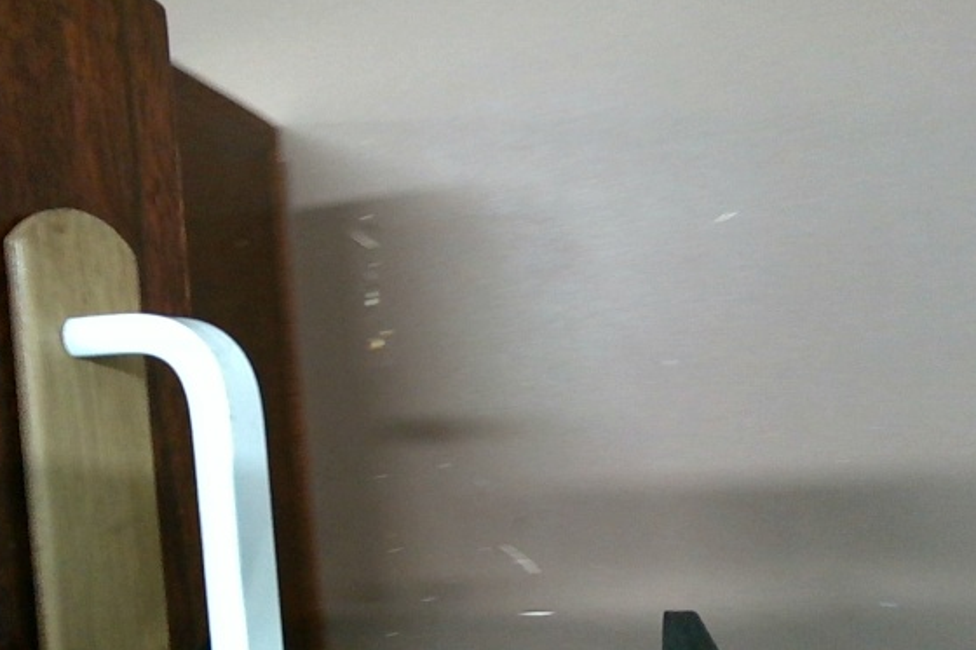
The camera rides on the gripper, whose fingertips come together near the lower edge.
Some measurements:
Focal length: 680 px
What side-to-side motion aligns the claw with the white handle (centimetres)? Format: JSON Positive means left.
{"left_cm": 4.4}
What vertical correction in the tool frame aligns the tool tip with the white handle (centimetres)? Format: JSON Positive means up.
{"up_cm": 6.9}
